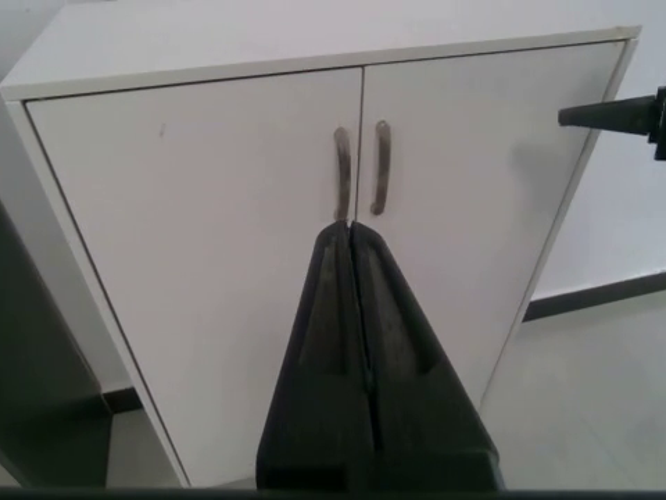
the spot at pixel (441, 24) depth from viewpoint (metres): 0.418
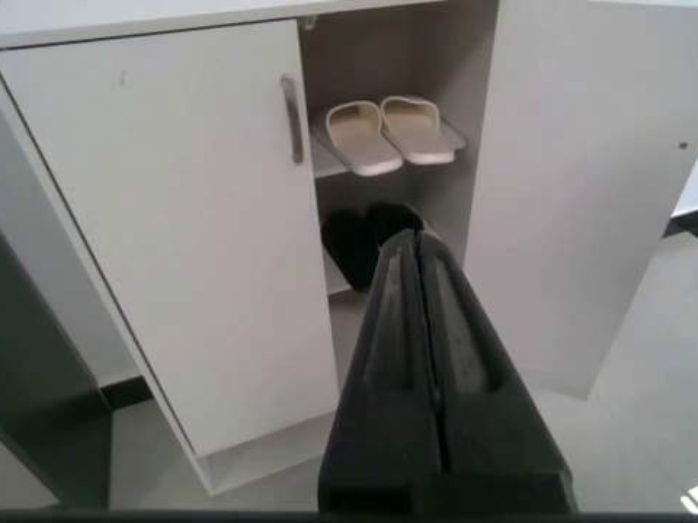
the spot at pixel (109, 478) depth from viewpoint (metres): 0.852
